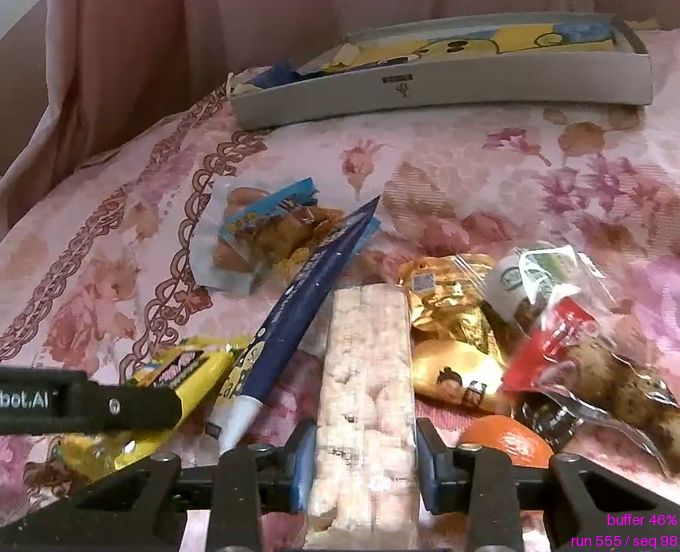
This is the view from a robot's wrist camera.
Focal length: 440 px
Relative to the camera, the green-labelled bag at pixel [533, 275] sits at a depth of twenty-one centimetres.
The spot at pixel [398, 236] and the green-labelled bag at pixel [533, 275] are nine centimetres apart.
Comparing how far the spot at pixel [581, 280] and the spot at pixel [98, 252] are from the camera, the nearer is the spot at pixel [581, 280].
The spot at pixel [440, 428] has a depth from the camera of eighteen centimetres.
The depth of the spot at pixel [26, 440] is twenty-one centimetres.
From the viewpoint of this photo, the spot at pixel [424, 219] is twenty-seven centimetres away.
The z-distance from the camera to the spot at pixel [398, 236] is twenty-eight centimetres.
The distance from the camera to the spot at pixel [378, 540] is nine centimetres.
